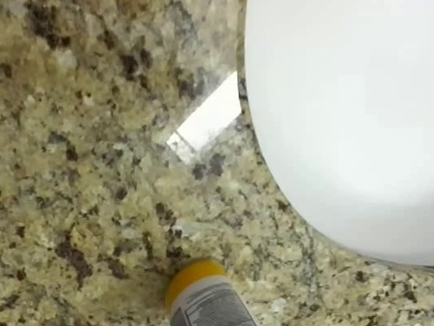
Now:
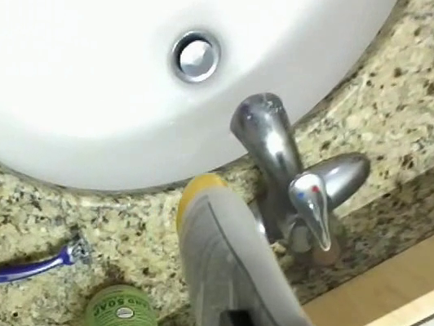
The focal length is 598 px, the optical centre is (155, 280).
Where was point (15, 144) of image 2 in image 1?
[379, 223]
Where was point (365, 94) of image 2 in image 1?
out of view
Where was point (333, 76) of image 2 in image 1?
out of view
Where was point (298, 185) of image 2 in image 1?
out of view
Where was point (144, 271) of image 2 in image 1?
out of view
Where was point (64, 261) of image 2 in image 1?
out of view
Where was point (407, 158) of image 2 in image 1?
out of view
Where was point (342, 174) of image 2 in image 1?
out of view
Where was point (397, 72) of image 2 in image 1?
out of view
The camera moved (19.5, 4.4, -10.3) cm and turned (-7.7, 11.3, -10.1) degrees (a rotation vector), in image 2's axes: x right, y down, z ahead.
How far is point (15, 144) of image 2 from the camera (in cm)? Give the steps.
Same point in image 1: (379, 223)
Lens distortion: small
Without the rotation = (379, 223) rotated by (7.7, -11.3, 10.1) degrees = (268, 175)
Parallax in x = 268 - 15 = 253 px
Pixels from centre = 268 - 155 = 113 px
Depth = (focal length * move right - pixels from centre * move ahead) / parallax = (598 * 19.5 - 113 * (-10.3)) / 253 = (11661 - (-1163.9)) / 253 = 12824.9 / 253 = 50.7 cm
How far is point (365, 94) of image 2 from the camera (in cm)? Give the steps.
Same point in image 1: out of view, so can't triangulate
Depth by eye ≈ 52.3 cm
